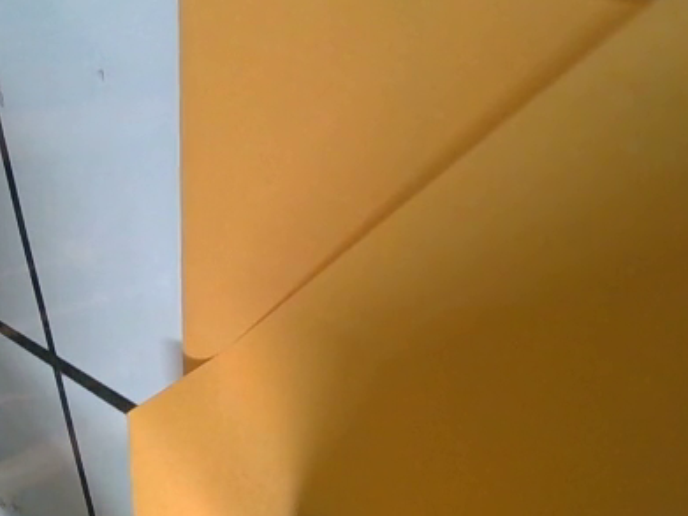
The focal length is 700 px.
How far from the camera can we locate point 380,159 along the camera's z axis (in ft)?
0.213

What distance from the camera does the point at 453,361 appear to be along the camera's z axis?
6.6 cm

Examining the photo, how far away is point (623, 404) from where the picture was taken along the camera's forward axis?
55 millimetres

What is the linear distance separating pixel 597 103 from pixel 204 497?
8.8cm

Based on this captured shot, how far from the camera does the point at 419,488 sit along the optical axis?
0.239ft

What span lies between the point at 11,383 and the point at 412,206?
0.148 m

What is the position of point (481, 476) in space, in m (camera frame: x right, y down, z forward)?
(0.013, 0.021, 0.067)

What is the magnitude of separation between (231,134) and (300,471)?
1.68 inches

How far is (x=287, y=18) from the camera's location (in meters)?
0.068

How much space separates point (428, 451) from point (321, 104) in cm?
3.6

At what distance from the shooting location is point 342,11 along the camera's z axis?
6.4cm

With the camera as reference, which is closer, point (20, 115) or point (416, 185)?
point (416, 185)

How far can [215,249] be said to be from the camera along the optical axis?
0.087m

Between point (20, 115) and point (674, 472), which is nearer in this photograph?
point (674, 472)

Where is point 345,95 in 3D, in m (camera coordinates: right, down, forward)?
(0.000, -0.015, 0.066)

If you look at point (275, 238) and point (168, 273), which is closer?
point (275, 238)

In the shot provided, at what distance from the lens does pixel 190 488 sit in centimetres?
11.4

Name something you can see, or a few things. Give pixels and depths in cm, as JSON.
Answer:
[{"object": "folded layers", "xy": [514, 289], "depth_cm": 5.9}]
